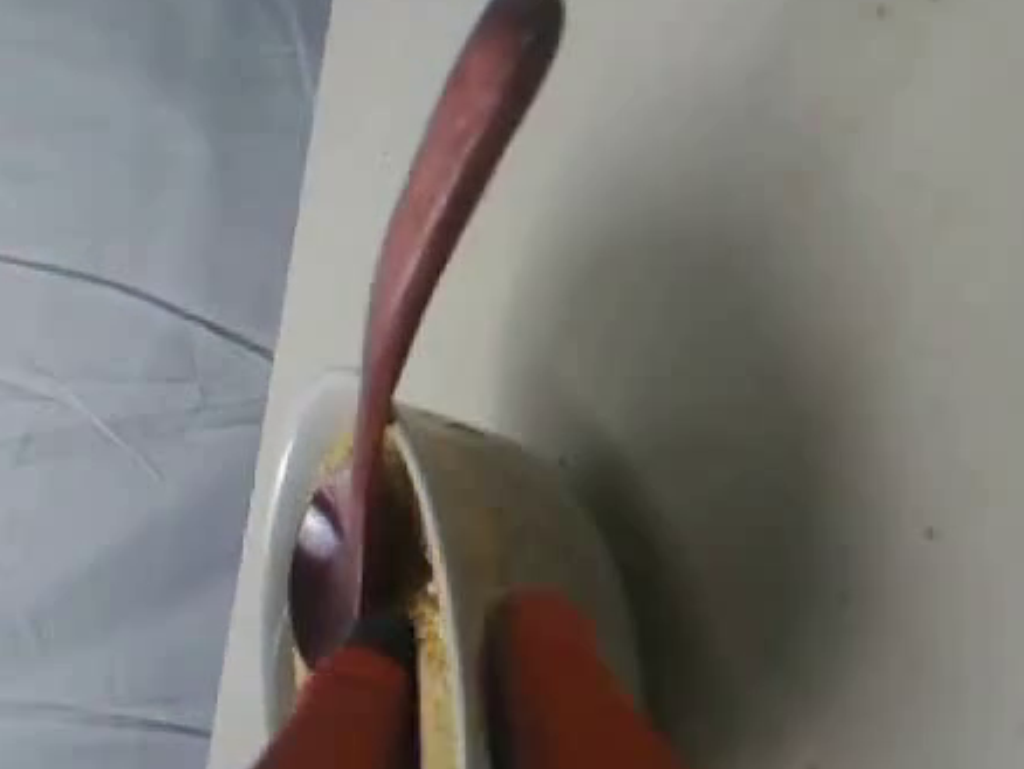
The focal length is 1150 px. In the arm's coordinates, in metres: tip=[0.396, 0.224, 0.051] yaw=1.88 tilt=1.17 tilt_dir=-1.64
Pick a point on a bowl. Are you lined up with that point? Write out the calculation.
Bowl: pixel (506, 527)
Where the gripper would land, going straight down: (977, 649)
Offset right in the image ≈ -0.059 m
Offset up in the image ≈ 0.009 m
Image right, in the arm's axes = (cos(yaw), sin(yaw)) = (cos(1.88), sin(1.88)) = (-0.304, 0.953)
Image up, in the arm's axes = (-sin(yaw), cos(yaw)) = (-0.953, -0.304)
Move = offset right × image right + offset up × image up = -0.059 × (-0.304, 0.953) + 0.009 × (-0.953, -0.304) = (0.009, -0.059) m
Goal = tip + move = (0.396, 0.224) + (0.009, -0.059) = (0.405, 0.165) m
Length of the move = √(0.009² + (-0.059)²) = 0.060 m
Lined up (within 0.02 m)? 0.060 ≥ 0.02, so no
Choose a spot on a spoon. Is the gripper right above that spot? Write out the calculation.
Spoon: pixel (356, 538)
Where the gripper would land, going straight down: (977, 649)
Offset right in the image ≈ -0.101 m
Offset up in the image ≈ 0.002 m
Image right, in the arm's axes = (cos(yaw), sin(yaw)) = (cos(1.88), sin(1.88)) = (-0.304, 0.953)
Image up, in the arm's axes = (-sin(yaw), cos(yaw)) = (-0.953, -0.304)
Move = offset right × image right + offset up × image up = -0.101 × (-0.304, 0.953) + 0.002 × (-0.953, -0.304) = (0.029, -0.097) m
Goal = tip + move = (0.396, 0.224) + (0.029, -0.097) = (0.425, 0.127) m
Length of the move = √(0.029² + (-0.097)²) = 0.101 m
Lined up (within 0.02 m)? 0.101 ≥ 0.02, so no
